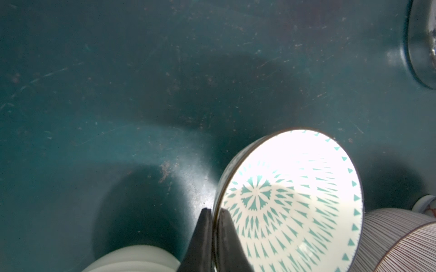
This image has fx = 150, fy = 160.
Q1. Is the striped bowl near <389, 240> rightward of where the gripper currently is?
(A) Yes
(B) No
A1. A

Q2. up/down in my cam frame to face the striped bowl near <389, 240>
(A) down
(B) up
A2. A

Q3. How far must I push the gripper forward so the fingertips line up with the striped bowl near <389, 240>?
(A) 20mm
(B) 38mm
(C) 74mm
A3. A

